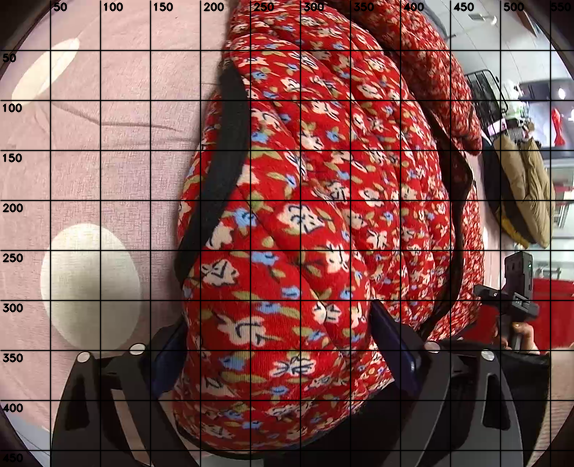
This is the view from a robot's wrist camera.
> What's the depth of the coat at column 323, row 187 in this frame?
About 0.10 metres.
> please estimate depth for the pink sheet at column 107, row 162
About 0.08 metres.
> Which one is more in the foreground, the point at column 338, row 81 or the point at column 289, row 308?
The point at column 289, row 308.
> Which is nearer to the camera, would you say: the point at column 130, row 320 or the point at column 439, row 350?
The point at column 439, row 350.
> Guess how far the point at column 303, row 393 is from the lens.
About 0.08 metres.
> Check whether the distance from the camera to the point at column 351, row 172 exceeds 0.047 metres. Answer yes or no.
Yes.
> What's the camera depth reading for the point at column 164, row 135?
About 0.10 metres.
